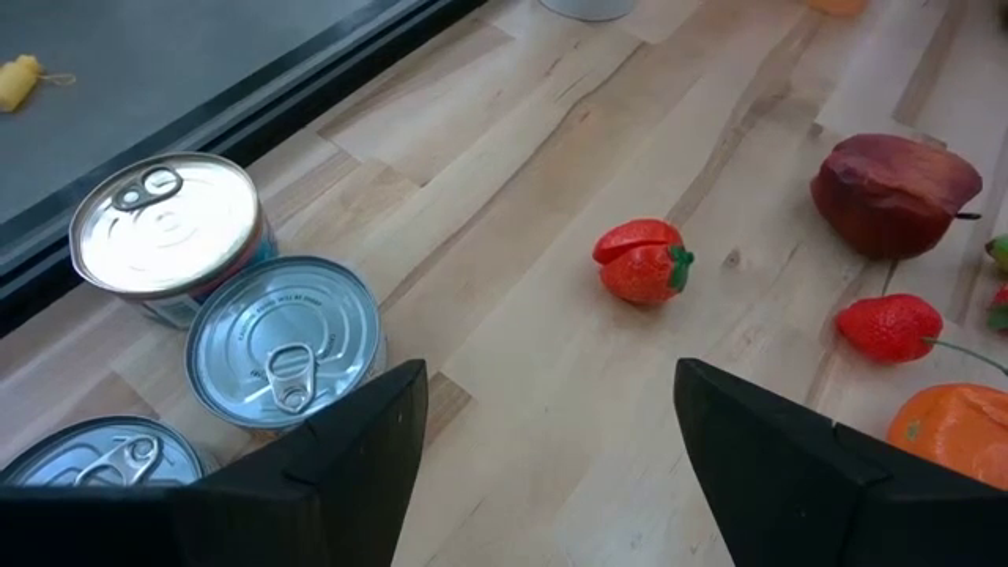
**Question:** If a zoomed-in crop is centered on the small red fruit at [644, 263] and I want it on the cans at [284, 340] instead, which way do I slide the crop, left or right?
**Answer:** left

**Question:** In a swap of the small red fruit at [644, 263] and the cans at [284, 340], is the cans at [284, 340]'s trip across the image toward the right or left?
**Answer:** right

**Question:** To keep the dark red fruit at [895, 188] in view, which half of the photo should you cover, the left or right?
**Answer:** left

